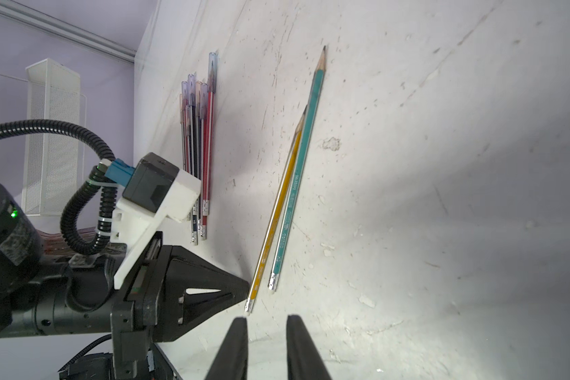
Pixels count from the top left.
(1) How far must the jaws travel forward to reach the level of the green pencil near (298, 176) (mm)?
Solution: 106 mm
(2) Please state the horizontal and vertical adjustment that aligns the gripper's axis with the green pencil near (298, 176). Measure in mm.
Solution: Right: 26 mm, up: 22 mm
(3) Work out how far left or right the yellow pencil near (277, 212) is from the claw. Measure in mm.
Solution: Right: 10 mm
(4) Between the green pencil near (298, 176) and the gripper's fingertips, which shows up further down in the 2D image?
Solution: The gripper's fingertips
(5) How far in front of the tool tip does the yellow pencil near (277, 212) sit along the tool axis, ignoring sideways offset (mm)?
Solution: 112 mm
